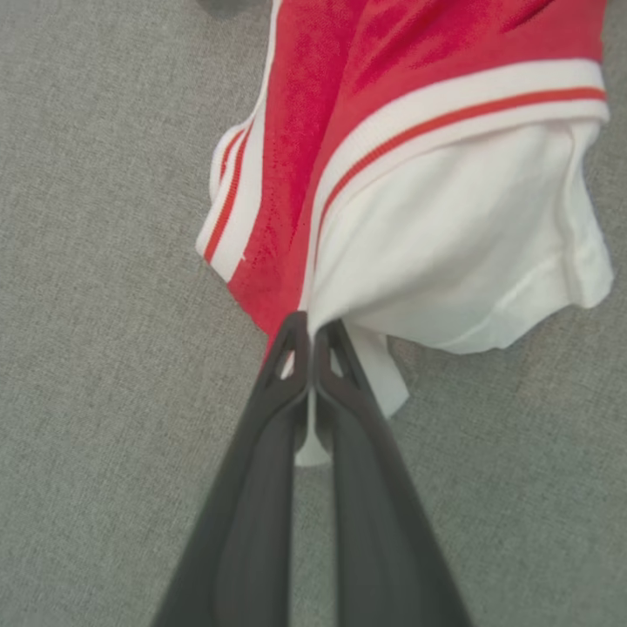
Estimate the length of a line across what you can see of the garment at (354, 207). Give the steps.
Actual size ≈ 11.7 cm
Endpoints: (212, 207), (591, 207)
Size in pixels = 591 - 212 = 379 px
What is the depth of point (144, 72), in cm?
19.0
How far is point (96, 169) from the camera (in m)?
0.19
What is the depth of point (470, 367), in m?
0.16
